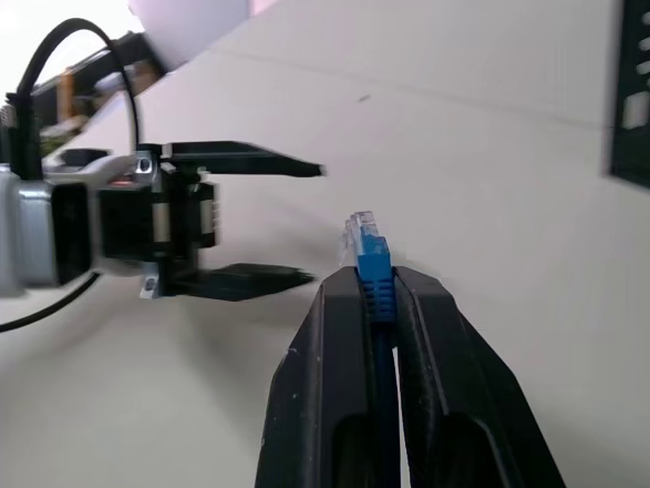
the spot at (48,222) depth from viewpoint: 18.5 centimeters
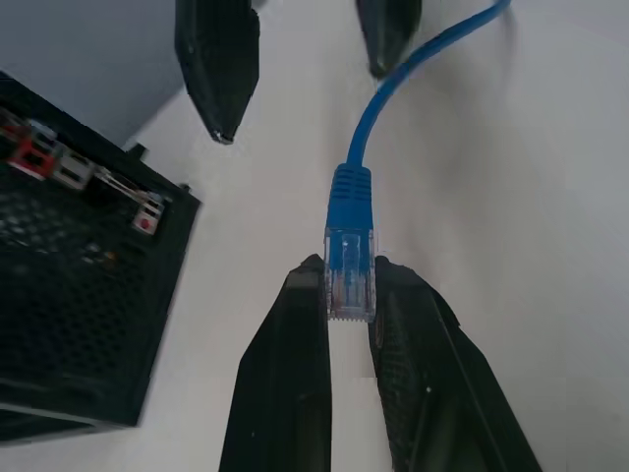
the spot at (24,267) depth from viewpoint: 21.7 centimeters
